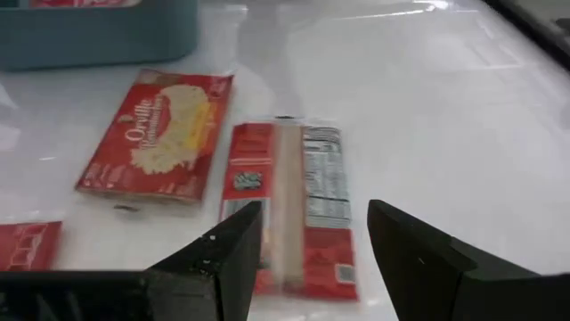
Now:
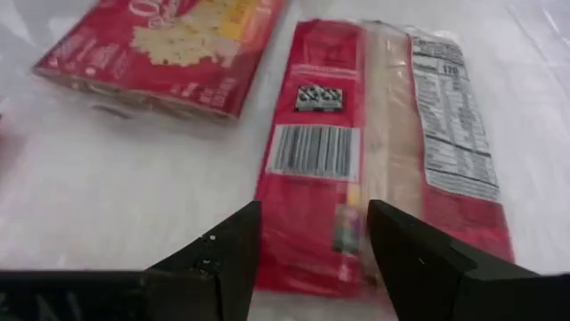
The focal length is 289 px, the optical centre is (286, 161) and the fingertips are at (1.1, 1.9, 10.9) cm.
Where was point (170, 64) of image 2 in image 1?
[157, 173]
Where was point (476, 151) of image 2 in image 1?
[339, 199]
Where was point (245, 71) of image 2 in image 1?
[202, 169]
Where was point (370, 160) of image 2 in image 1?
[276, 215]
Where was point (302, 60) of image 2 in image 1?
[237, 155]
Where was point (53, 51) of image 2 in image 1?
[85, 175]
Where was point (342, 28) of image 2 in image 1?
[261, 127]
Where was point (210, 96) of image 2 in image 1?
[183, 190]
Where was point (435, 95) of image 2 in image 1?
[317, 167]
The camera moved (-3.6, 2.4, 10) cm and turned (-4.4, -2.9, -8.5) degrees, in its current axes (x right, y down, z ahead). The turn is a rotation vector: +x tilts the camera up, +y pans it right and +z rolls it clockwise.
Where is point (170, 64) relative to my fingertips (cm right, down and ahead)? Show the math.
In image 1: (157, 173)
Lens distortion: small
Corrected for the turn = (157, 173) rotated by (4.4, 2.9, 8.5) degrees = (175, 133)
Shift in y = 133 − 64 = 69 px
Pixels from centre = 133 − 161 = -28 px
Depth = (focal length × move down − pixels from centre × move ahead) ÷ shift = (289 × 2.4 − (-28) × 10) ÷ 69 = (693.6 − (-280)) ÷ 69 = 973.6 ÷ 69 = 14.1 cm
Right of the camera = (x − centre x) × depth ÷ focal length = (170 − 286) × 14.1 ÷ 289 = -5.7 cm
Down from the camera = (y − centre y) × depth ÷ focal length = (64 − 161) × 14.1 ÷ 289 = -4.7 cm
From the fingertips = (right, down, depth) − fingertips = (-5.7, -4.7, 14.1) − (1.1, 1.9, 10.9) = (-6.8, -6.6, 3.2) cm
Between the fingers? no
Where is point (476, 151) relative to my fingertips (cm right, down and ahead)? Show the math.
In image 1: (339, 199)
Lens distortion: small
Corrected for the turn = (339, 199) rotated by (4.4, 2.9, 8.5) degrees = (349, 185)
Shift in x = 349 − 476 = -127 px
Pixels from centre = 349 − 286 = 63 px
Depth = (focal length × move right − pixels from centre × move ahead) ÷ shift = (289 × (-3.6) − 63 × 10) ÷ (-127) = (-1040.4 − 630) ÷ (-127) = -1670.4 ÷ (-127) = 13.2 cm
Right of the camera = (x − centre x) × depth ÷ focal length = (476 − 286) × 13.2 ÷ 289 = 8.7 cm
Down from the camera = (y − centre y) × depth ÷ focal length = (151 − 161) × 13.2 ÷ 289 = -0.5 cm
From the fingertips = (right, down, depth) − fingertips = (8.7, -0.5, 13.2) − (1.1, 1.9, 10.9) = (7.6, -2.4, 2.3) cm
Between the fingers? no
